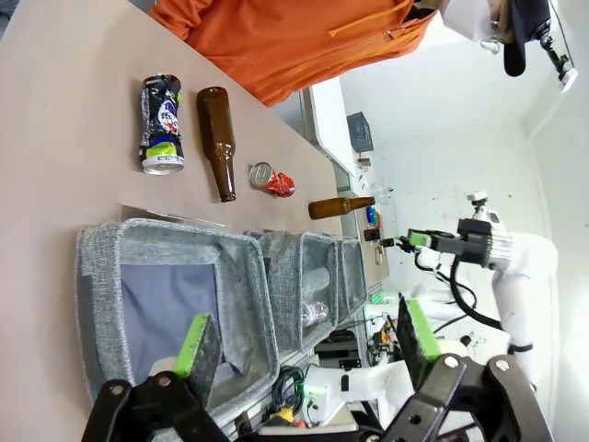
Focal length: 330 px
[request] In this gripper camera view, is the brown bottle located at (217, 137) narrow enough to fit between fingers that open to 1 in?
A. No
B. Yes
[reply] A.
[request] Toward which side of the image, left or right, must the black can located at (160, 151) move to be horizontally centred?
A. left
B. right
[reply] B.
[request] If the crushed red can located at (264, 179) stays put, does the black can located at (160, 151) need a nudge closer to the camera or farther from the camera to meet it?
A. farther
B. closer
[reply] A.
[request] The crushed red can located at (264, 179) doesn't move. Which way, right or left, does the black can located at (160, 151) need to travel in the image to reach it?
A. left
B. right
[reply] B.
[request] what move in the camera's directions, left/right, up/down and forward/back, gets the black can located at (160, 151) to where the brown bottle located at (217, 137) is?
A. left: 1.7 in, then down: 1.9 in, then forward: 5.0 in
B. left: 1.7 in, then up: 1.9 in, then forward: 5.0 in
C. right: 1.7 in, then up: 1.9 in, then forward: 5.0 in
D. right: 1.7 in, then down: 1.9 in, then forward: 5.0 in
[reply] C.
